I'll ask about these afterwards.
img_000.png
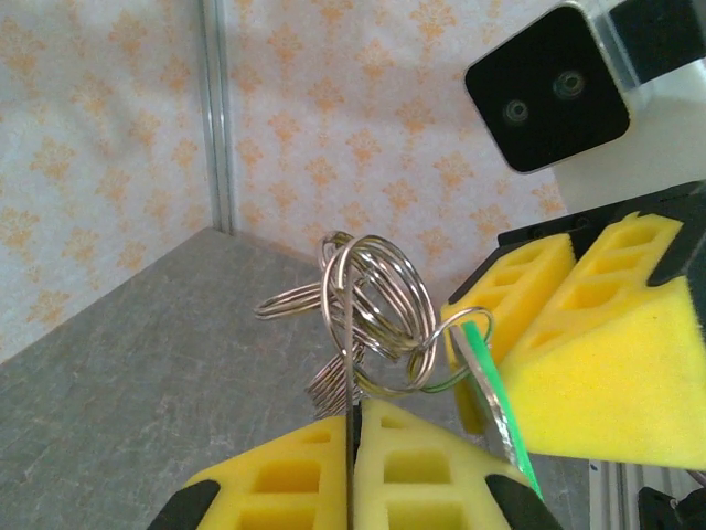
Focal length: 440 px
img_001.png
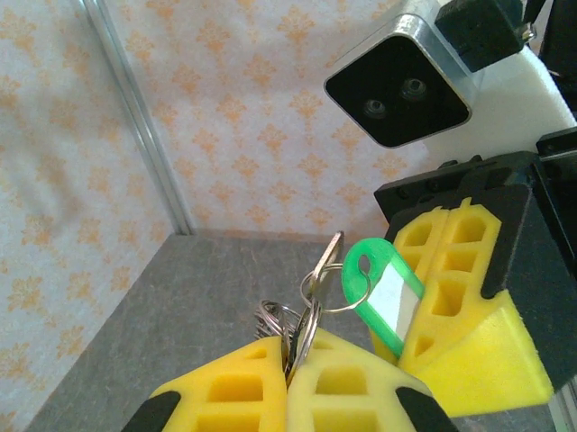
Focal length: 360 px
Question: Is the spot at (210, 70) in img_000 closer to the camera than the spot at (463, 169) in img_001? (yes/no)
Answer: no

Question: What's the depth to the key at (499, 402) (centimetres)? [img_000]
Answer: 7.5 cm

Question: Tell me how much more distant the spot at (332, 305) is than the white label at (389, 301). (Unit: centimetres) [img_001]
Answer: 51.4 cm

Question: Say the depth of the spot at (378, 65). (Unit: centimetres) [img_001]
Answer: 11.7 cm

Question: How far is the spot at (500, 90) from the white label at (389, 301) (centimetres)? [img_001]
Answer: 8.8 cm

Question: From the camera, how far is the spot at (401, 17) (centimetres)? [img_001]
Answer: 10.9 cm

